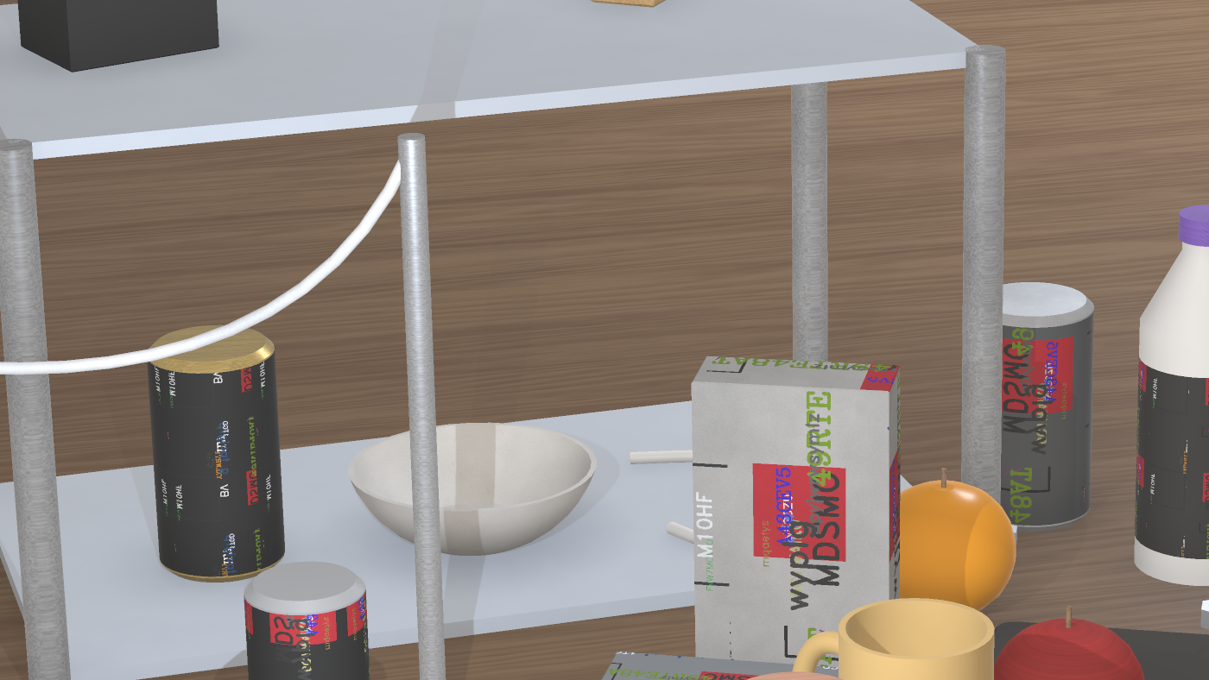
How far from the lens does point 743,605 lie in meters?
1.873

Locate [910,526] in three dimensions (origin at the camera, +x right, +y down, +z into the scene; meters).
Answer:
(0.153, 0.094, 1.955)

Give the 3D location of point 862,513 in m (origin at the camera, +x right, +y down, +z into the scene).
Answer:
(0.122, 0.082, 1.845)

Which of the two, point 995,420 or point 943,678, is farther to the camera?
point 995,420

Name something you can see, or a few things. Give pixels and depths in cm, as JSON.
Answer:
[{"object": "can", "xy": [1046, 405], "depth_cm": 206.6}]

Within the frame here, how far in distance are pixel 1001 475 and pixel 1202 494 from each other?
4.99 inches

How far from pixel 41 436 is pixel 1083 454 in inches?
22.47

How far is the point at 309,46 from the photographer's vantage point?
199.4 centimetres

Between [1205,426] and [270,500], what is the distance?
48.4 centimetres

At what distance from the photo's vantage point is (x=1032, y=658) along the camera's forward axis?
1.789 meters

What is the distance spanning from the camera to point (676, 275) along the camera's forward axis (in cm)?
252.7

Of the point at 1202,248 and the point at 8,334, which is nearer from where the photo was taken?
the point at 8,334

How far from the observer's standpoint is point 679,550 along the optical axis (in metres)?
2.057

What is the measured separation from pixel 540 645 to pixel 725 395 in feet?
0.653

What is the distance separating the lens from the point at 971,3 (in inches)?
125.50

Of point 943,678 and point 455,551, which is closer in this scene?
point 943,678

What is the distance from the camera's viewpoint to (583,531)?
6.846ft

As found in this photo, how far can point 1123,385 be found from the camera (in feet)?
7.578
